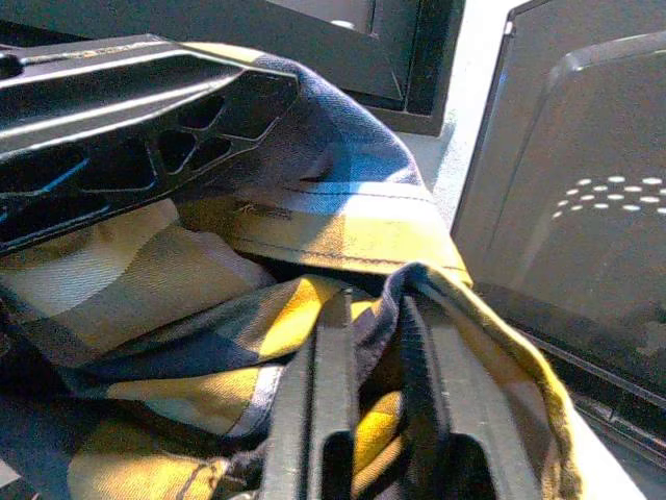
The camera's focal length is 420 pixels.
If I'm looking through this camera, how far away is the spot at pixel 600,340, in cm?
30 centimetres
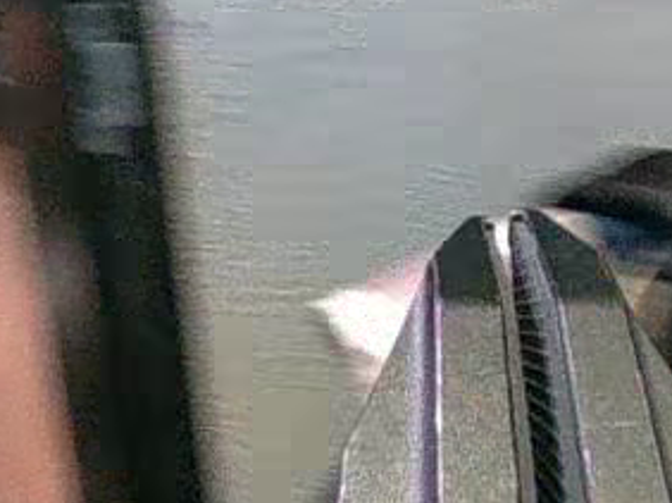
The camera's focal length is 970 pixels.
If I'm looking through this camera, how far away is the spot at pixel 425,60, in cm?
55 centimetres
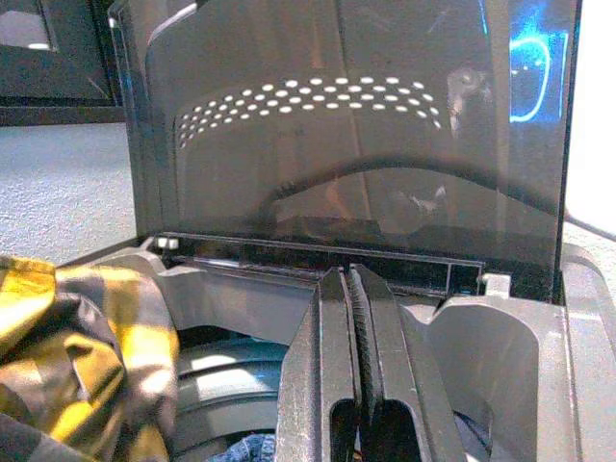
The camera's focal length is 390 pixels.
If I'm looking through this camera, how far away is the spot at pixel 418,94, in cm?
28 centimetres
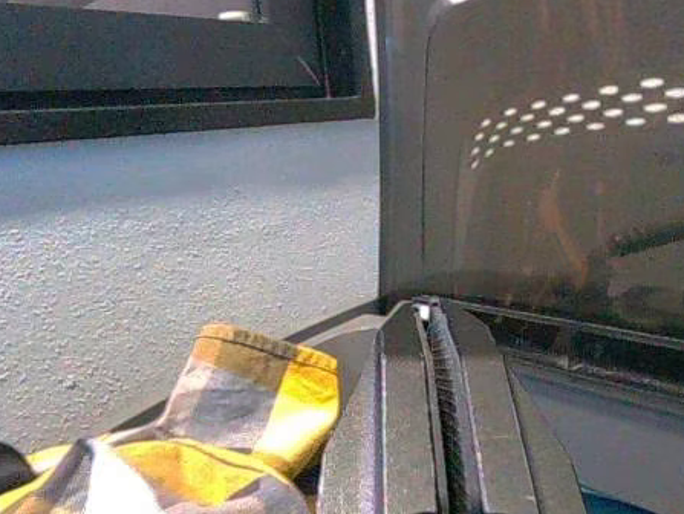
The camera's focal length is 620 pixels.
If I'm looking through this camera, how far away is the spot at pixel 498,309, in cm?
41 centimetres
